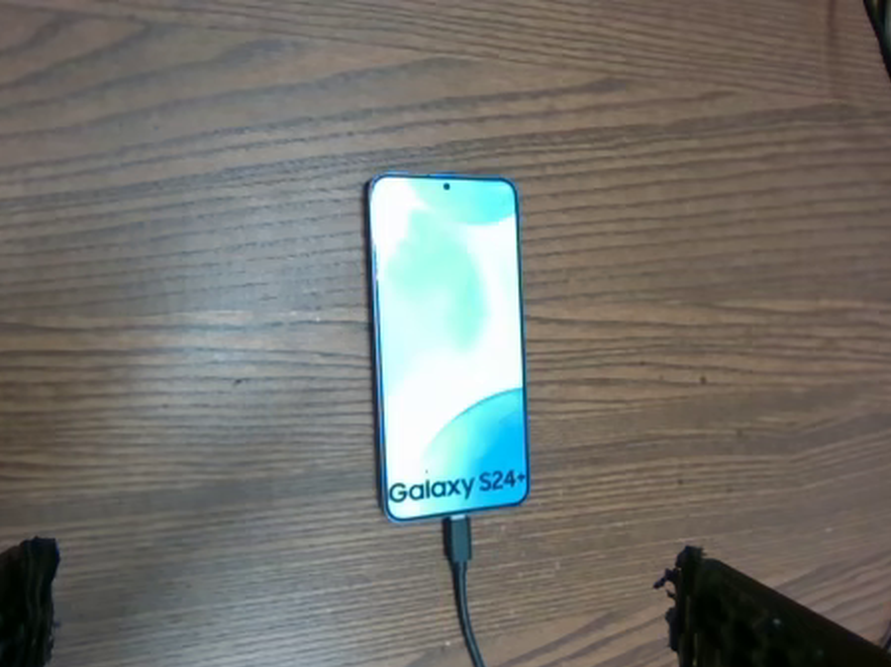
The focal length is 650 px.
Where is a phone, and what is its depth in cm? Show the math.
Position in the image: (444, 274)
Opposite edges: (440, 174), (456, 512)
Apparent size = √((456 − 440)² + (512 − 174)²) = 338 px
Physical size ≈ 15.6 cm
Distance from the camera = focal length × physical size / apparent size = 650 × 15.6 / 338 = 30.0 cm
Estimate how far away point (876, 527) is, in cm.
40.5
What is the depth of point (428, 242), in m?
0.29
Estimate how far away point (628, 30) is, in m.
0.34
